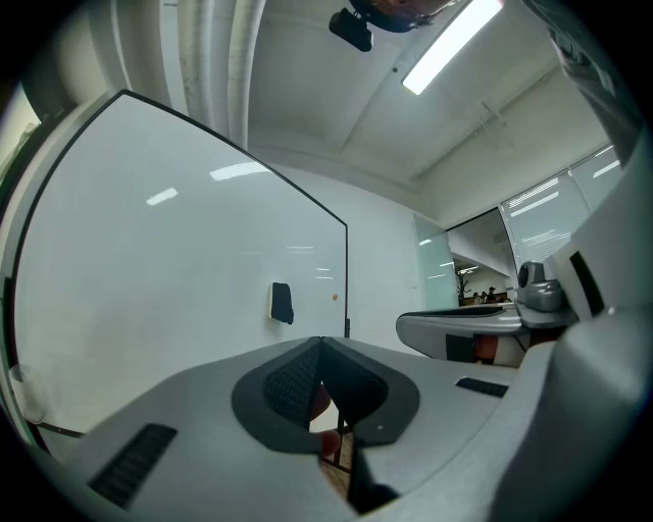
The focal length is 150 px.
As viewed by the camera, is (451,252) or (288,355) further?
(451,252)

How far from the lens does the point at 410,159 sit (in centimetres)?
234.1

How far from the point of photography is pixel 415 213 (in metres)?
2.114

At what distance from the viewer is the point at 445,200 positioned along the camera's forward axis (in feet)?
7.636

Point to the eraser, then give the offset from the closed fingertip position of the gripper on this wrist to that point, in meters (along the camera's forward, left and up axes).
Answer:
(282, 303), offset (0.361, 0.148, -0.083)

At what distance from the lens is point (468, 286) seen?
2.228 meters

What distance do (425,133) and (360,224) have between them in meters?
2.034

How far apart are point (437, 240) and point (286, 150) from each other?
2.585 metres

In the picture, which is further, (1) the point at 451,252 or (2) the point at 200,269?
(1) the point at 451,252

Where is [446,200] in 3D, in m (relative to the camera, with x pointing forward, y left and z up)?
(2.308, -2.213, 1.116)

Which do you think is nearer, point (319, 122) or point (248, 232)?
point (248, 232)

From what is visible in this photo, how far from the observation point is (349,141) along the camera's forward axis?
2.067 meters

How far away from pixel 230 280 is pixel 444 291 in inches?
104.42

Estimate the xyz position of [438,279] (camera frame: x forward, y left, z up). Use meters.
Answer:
(1.970, -1.650, -0.283)

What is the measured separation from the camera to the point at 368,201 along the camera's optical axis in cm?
178.6

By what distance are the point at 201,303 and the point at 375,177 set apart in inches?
108.01

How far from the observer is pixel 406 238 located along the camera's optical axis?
6.147 feet

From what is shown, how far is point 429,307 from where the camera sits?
177.1 centimetres
